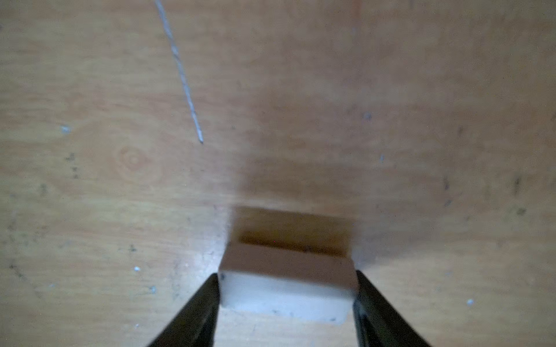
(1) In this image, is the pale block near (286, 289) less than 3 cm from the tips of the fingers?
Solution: Yes.
